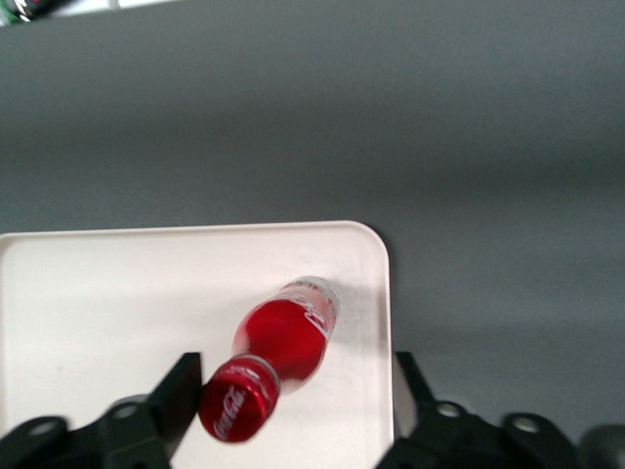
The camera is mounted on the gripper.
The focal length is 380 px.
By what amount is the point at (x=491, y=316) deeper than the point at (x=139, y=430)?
Approximately 21.0 cm.
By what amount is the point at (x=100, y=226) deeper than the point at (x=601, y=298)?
Approximately 4.7 cm.
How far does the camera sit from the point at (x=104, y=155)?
Its depth is about 34.4 cm.
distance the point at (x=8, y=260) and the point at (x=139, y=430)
The distance is about 35.9 cm.
